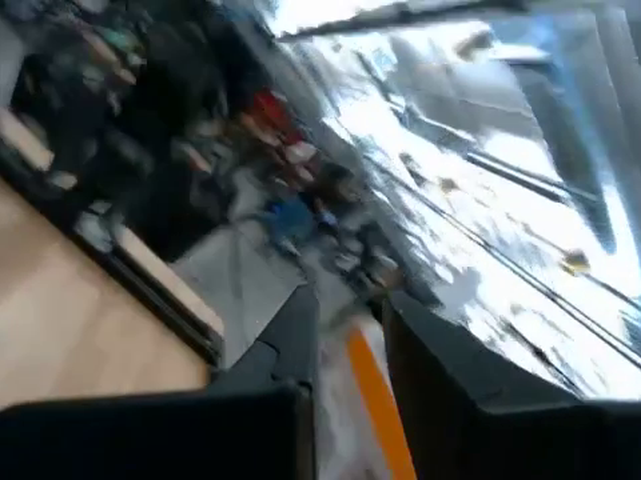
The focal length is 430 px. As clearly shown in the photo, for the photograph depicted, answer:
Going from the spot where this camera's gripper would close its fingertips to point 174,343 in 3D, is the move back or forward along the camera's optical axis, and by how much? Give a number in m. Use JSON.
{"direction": "forward", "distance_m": 0.619}

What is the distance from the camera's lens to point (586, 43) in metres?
2.515

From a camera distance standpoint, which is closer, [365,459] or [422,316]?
[422,316]

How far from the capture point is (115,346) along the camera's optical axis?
591 mm

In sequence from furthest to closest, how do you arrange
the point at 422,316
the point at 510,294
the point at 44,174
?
the point at 510,294 > the point at 44,174 > the point at 422,316

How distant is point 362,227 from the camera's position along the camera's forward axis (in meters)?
4.708

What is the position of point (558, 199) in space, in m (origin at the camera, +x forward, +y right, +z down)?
(3.669, 2.013, -0.344)

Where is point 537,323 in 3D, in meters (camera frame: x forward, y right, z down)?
(4.332, 2.162, 0.832)

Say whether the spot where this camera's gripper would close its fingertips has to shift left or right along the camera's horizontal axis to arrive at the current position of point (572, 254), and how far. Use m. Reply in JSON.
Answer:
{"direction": "right", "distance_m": 2.246}

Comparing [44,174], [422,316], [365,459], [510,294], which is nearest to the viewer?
[422,316]

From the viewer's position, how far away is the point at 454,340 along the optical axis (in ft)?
0.252

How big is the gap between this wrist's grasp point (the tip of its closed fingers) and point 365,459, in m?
0.261

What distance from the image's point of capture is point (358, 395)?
0.372 meters

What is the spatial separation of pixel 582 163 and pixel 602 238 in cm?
75.1

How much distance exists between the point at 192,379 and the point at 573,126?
9.941 ft

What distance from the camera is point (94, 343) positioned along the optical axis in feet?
1.831

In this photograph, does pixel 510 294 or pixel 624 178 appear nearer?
pixel 624 178

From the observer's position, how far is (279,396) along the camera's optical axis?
0.055m

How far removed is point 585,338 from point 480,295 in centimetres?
101.9

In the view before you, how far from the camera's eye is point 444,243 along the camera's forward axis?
4679mm

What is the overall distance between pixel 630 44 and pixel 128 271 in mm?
2812

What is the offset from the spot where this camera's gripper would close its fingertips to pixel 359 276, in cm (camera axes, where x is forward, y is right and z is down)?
(466.0, 42.1, 38.4)

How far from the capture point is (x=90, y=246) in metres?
0.679

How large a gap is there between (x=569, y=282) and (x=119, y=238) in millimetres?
4191

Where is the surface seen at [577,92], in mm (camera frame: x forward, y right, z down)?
(2707, 1608, -922)

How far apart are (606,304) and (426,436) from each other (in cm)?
453.7
